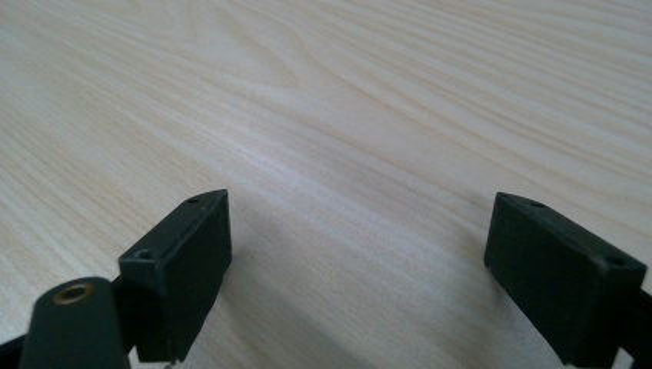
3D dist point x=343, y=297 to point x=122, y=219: 7.7 cm.
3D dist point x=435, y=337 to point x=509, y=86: 10.5 cm.
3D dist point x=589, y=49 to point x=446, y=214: 11.2 cm.
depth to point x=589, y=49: 14.8 cm.
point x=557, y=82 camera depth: 13.9 cm.
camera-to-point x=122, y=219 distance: 11.0 cm.
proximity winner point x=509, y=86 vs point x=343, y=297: Point x=343, y=297.
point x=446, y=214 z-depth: 11.0 cm.
